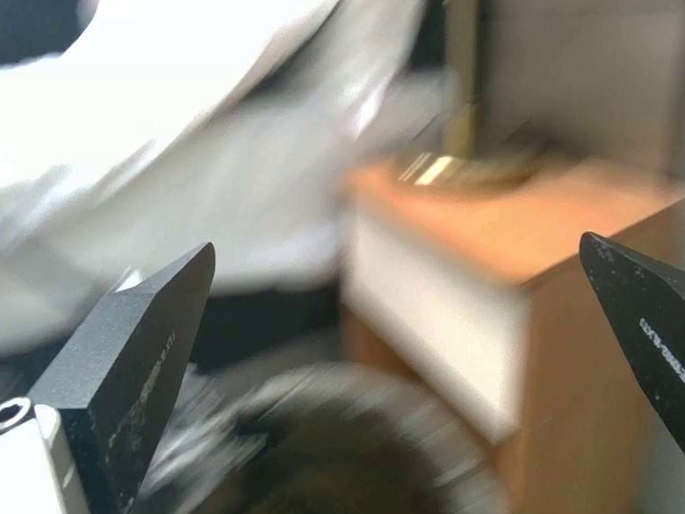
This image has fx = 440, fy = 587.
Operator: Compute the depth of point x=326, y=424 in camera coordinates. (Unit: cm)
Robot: 33.6 cm
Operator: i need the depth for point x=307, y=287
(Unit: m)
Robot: 0.759 m
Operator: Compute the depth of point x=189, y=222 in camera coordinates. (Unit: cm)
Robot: 64.8 cm
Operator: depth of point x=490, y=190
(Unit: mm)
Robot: 601 mm
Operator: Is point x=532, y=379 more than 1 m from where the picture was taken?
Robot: no
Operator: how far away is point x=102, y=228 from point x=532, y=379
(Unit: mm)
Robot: 576 mm
